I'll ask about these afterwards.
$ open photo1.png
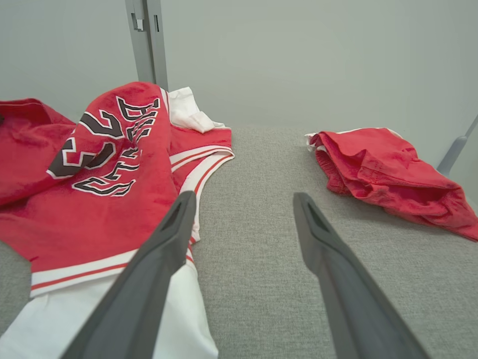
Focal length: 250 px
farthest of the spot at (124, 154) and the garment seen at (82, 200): spot at (124, 154)
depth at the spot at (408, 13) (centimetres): 59.2
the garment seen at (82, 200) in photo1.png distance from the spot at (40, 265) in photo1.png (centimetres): 6.8
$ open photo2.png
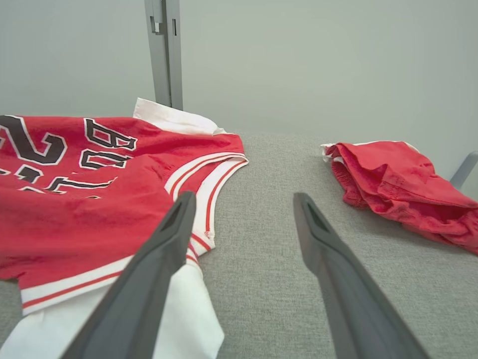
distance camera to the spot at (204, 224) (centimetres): 22.8
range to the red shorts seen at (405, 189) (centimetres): 22.3
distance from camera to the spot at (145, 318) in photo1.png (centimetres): 6.1
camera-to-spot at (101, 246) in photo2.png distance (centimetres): 17.9
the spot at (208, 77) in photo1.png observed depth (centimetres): 66.3
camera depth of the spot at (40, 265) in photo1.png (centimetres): 16.9
